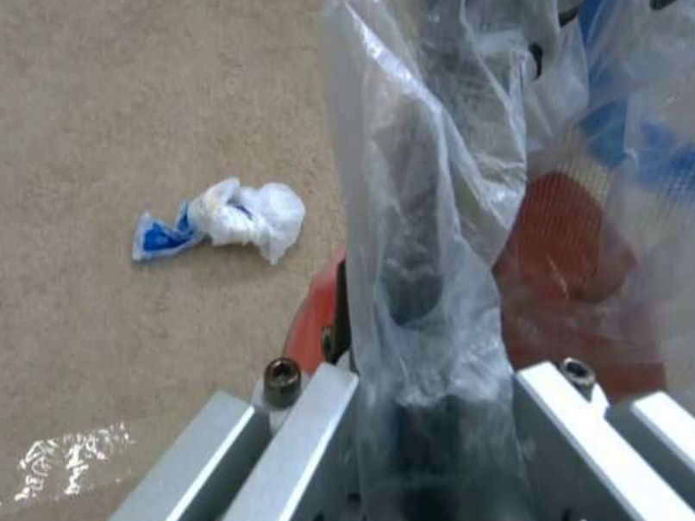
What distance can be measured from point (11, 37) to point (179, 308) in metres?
0.347

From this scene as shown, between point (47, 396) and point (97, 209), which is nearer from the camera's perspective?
point (47, 396)

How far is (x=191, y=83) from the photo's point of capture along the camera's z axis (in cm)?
60.6

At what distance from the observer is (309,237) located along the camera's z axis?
57.5 centimetres

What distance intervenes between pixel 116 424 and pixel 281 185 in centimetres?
27.1

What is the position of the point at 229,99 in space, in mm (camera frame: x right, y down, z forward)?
(-170, -176, 617)

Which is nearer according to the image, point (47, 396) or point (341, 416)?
point (341, 416)

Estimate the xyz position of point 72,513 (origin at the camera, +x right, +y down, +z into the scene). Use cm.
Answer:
(-24.1, 16.7, 37.9)

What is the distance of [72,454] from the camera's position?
15.55 inches

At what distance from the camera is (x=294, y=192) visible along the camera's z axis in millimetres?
595

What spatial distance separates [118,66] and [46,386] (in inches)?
13.03

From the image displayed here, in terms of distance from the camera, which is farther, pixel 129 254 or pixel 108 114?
pixel 108 114

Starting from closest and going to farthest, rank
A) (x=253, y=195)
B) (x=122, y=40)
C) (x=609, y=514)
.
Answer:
1. (x=609, y=514)
2. (x=253, y=195)
3. (x=122, y=40)

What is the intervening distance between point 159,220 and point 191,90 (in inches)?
6.70

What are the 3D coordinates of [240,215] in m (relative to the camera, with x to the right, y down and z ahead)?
(-0.125, -0.040, 0.503)

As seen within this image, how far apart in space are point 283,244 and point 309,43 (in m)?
0.324

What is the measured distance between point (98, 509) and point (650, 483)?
44.3 cm

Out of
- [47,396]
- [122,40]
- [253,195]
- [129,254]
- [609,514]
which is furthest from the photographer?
[122,40]

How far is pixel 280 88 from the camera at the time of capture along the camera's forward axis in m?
0.661

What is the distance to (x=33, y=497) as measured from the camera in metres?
0.375

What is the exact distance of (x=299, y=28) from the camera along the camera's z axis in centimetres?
73.1

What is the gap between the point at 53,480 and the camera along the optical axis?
38.3 cm

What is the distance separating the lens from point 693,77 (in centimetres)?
15.0
